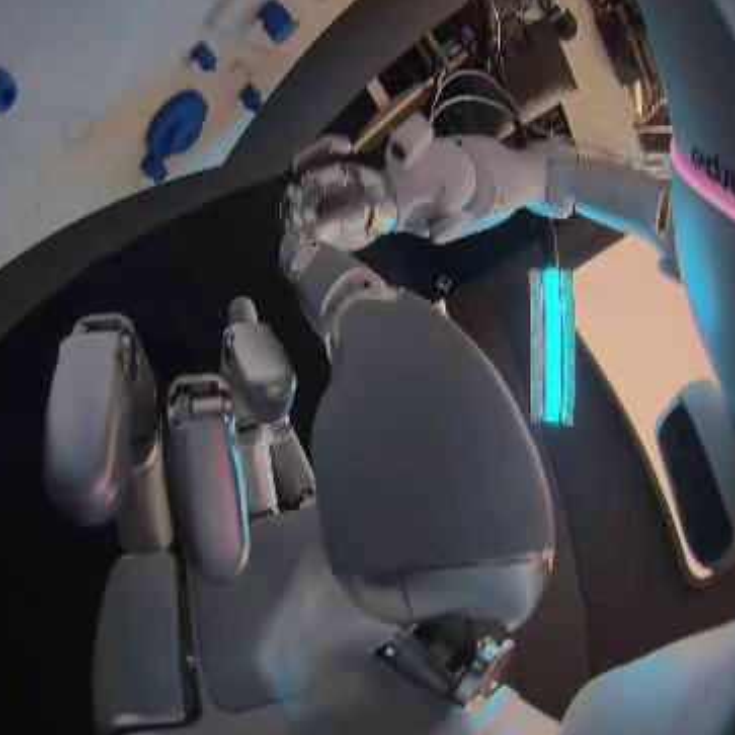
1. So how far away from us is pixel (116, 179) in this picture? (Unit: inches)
5.9 inches
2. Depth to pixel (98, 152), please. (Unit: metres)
0.110 metres
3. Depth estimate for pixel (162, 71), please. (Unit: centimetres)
11.1 centimetres
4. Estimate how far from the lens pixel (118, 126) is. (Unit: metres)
0.111 metres
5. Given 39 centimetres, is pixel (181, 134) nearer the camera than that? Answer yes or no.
yes
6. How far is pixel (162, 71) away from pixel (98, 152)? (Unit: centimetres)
6.8 centimetres
